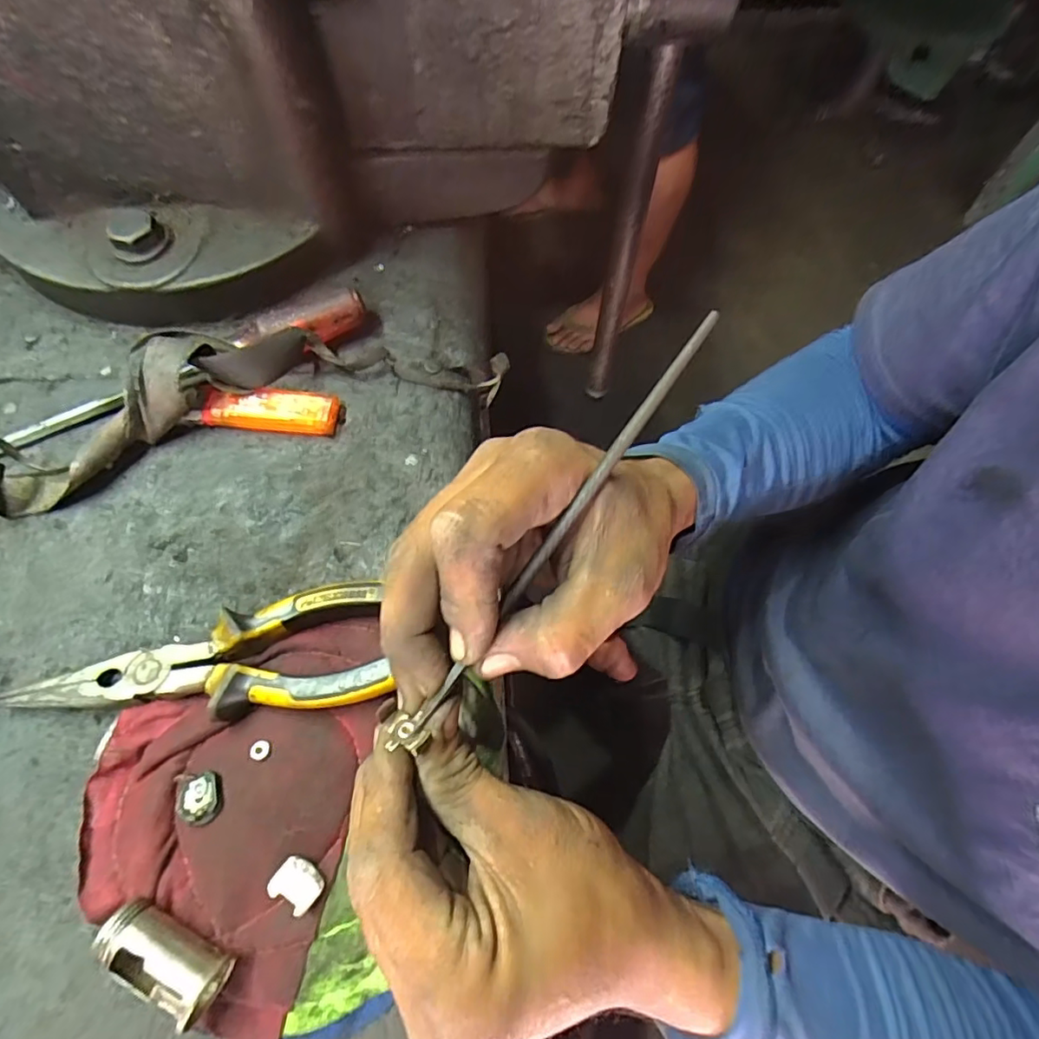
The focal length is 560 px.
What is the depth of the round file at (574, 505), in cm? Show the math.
Edge pixels: (717, 314), (417, 728)
True span: about 17.9 cm
Span in the image = sqrt((717 - 417)^2 + (728 - 314)^2) = 511 px
Depth = focal length * true span / span in the image = 560 * 17.9 / 511 = 19.6 cm
